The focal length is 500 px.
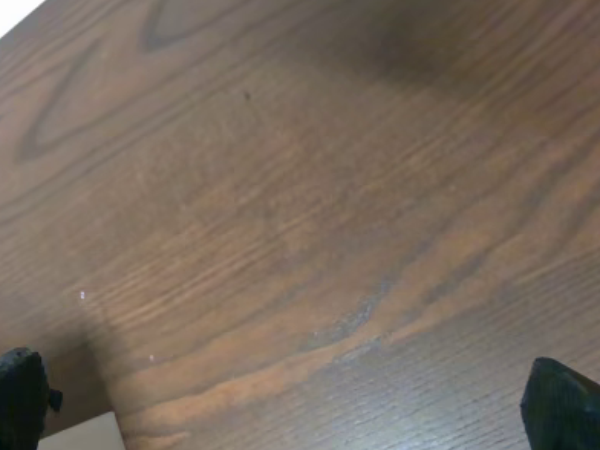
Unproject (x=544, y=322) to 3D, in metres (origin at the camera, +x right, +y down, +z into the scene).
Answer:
(0.123, 0.049, 0.257)

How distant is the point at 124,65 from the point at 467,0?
0.769 ft

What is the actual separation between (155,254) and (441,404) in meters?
0.200

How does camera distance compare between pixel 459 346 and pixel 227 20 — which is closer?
pixel 459 346

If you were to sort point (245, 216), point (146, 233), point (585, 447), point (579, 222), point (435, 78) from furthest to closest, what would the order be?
1. point (146, 233)
2. point (245, 216)
3. point (435, 78)
4. point (579, 222)
5. point (585, 447)

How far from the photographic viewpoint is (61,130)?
0.369 metres

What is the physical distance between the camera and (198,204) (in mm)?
326

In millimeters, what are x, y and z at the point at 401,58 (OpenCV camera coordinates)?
(59, -97, 289)

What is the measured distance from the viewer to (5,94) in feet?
1.281

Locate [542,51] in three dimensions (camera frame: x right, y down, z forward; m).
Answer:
(0.128, -0.092, 0.265)

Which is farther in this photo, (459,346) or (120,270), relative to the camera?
(120,270)

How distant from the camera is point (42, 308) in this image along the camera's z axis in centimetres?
36.2

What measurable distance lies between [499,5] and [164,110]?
0.219m

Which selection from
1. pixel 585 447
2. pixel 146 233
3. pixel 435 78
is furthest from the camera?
pixel 146 233

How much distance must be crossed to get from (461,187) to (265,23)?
163 mm

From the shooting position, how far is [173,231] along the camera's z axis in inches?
13.01

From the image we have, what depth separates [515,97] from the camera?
268 millimetres

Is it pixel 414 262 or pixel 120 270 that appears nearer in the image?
pixel 414 262

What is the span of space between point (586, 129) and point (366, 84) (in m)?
0.118

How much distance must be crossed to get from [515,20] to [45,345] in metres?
0.374

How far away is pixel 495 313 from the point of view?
0.264 m

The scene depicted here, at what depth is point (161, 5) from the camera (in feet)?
1.140

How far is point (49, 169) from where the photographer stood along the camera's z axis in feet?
1.214
